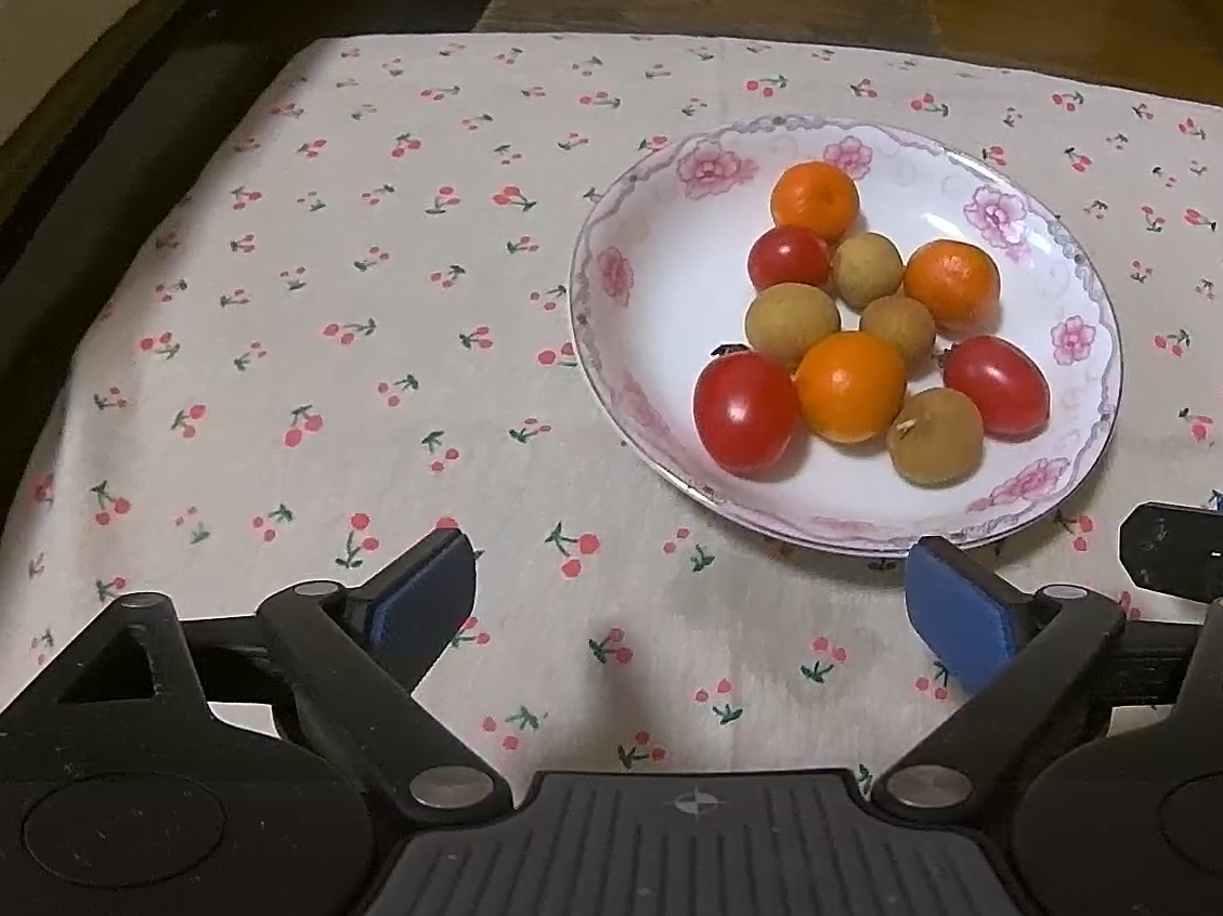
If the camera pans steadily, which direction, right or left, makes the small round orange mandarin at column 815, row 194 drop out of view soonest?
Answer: left
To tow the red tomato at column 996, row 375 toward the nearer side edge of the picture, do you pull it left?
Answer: no
